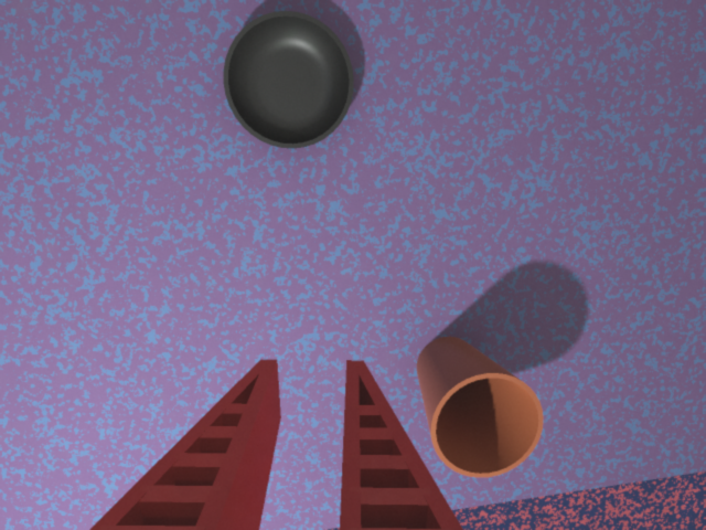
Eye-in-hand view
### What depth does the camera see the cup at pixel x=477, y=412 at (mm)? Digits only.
324

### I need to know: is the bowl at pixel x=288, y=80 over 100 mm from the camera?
yes

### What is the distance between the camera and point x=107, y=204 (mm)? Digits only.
308

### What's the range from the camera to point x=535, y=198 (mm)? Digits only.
331

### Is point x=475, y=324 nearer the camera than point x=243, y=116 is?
no

